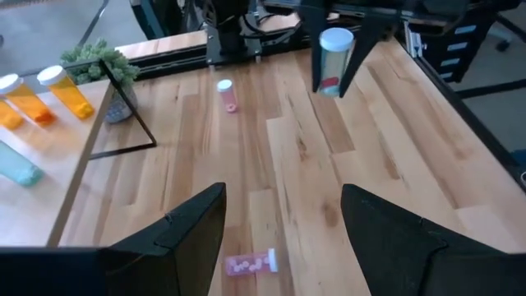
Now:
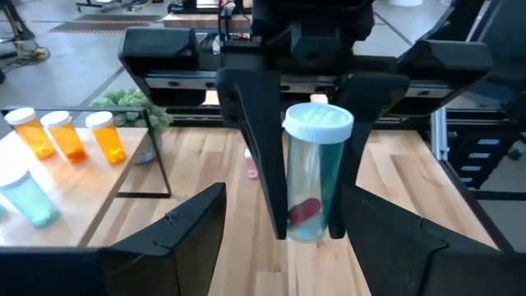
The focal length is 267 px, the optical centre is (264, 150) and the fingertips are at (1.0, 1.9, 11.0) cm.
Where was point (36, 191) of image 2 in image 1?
[15, 156]
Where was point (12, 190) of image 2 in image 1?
out of view
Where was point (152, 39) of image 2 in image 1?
out of view
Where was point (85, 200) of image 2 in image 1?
[63, 155]
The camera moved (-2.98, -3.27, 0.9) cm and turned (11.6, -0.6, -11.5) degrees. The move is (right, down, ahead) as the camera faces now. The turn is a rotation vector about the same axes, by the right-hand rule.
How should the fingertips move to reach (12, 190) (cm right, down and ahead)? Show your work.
Match in image 1: out of view, so can't triangulate
Depth by eye: about 22.6 cm
Right of the camera: about -21.6 cm
Down from the camera: about 3.4 cm
Offset = (right, down, depth) - fingertips = (-21.6, 3.4, 22.6) - (1.0, 1.9, 11.0) = (-22.6, 1.5, 11.6) cm
Between the fingers? no
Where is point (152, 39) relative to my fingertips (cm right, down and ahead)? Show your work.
Match in image 1: out of view, so can't triangulate
Depth by eye: about 11.9 cm
Right of the camera = (x - centre x) * depth / focal length = (152 - 264) * 11.9 / 267 = -5.0 cm
Down from the camera = (y - centre y) * depth / focal length = (39 - 150) * 11.9 / 267 = -4.9 cm
Offset = (right, down, depth) - fingertips = (-5.0, -4.9, 11.9) - (1.0, 1.9, 11.0) = (-6.0, -6.8, 0.9) cm
Between the fingers? no
